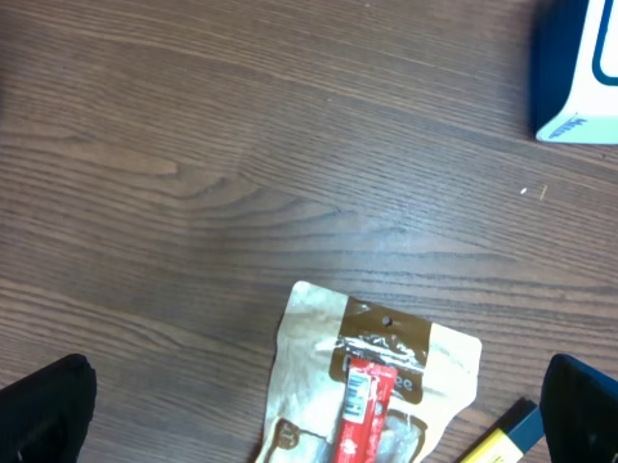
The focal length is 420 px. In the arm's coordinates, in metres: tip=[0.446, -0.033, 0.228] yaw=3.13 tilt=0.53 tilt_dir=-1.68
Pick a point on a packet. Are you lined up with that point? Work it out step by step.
Packet: pixel (337, 328)
Going straight down, the gripper lands at: (294, 297)
Offset right in the image ~ 0.033 m
Offset up in the image ~ -0.023 m
Image right, in the arm's axes = (cos(yaw), sin(yaw)) = (cos(3.13), sin(3.13)) = (-1.000, 0.012)
Image up, in the arm's axes = (-sin(yaw), cos(yaw)) = (-0.012, -1.000)
Move = offset right * image right + offset up * image up = 0.033 * (-1.000, 0.012) + (-0.023) * (-0.012, -1.000) = (-0.033, 0.023) m
New position = tip + move = (0.446, -0.033) + (-0.033, 0.023) = (0.413, -0.010) m
Distance to move = sqrt((-0.033)**2 + 0.023**2) = 0.040 m
Lined up (within 0.02 m)? 0.040 >= 0.02, so no
